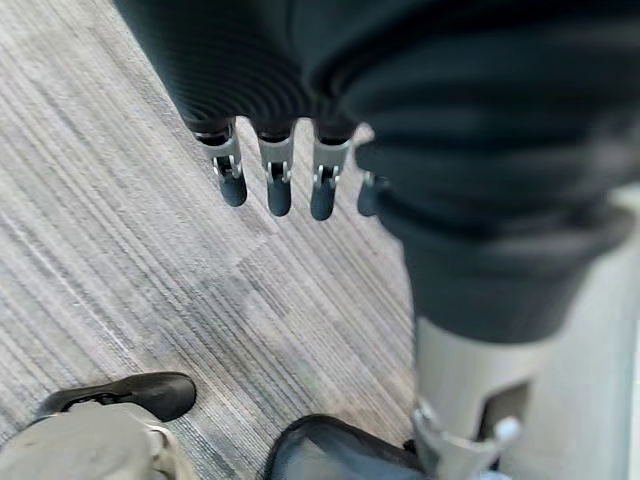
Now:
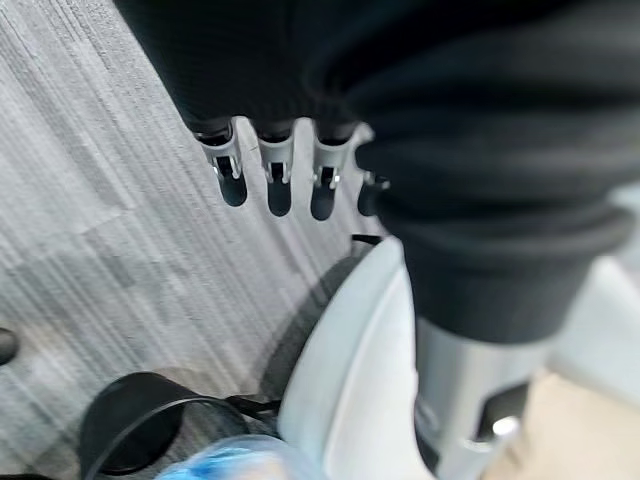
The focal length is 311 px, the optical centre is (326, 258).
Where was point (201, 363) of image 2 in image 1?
[370, 400]
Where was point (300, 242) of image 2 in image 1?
hidden
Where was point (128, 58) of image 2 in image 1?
hidden
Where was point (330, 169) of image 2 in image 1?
on the gripper
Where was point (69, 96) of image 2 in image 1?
hidden
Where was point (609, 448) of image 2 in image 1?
out of view
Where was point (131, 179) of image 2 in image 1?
hidden
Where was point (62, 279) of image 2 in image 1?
[226, 315]
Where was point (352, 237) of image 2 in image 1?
hidden
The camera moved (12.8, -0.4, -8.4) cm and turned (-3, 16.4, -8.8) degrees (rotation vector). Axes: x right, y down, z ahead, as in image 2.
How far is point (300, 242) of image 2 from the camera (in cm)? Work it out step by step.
Match in image 1: hidden, so can't triangulate
Depth ≈ 77.1 cm
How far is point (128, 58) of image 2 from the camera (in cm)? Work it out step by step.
Match in image 1: hidden, so can't triangulate
Depth ≈ 53.7 cm
